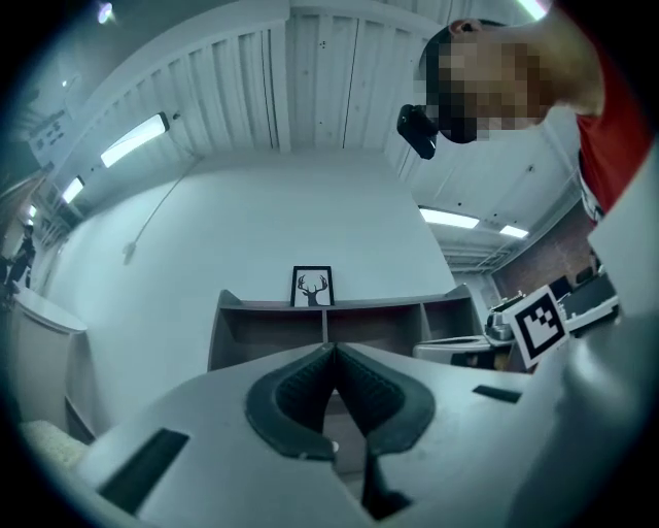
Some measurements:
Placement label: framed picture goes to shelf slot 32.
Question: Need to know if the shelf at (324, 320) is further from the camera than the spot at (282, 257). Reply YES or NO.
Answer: NO.

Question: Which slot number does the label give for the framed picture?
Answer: Slot 32

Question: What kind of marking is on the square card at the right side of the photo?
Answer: A black-and-white blocky marker pattern

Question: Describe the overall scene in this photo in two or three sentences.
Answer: A gripper with dark, curved fingers is in the foreground of an indoor room with pale walls, a ribbed ceiling and bright strip lights. Behind it is a grey shelf unit with a framed picture on top. A person in a red top leans in at the upper right, their face pixelated.

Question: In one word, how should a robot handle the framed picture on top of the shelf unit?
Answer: Gently

